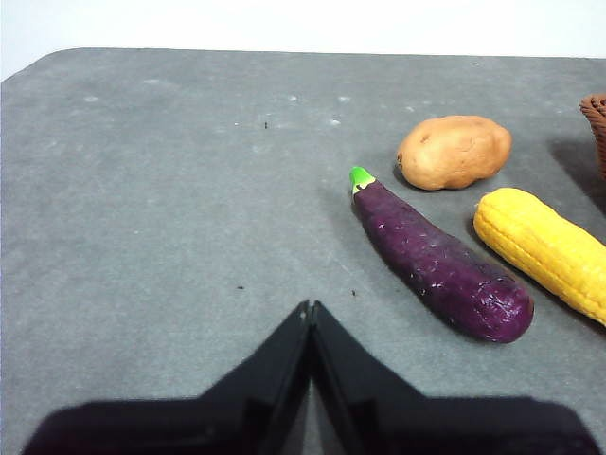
how much further does the gripper need to advance to be level with the corn at pixel (544, 248)
Answer:
13.0cm
Work out how far left or right the corn at pixel (544, 248) is from the claw.
Answer:
right: 14.5cm
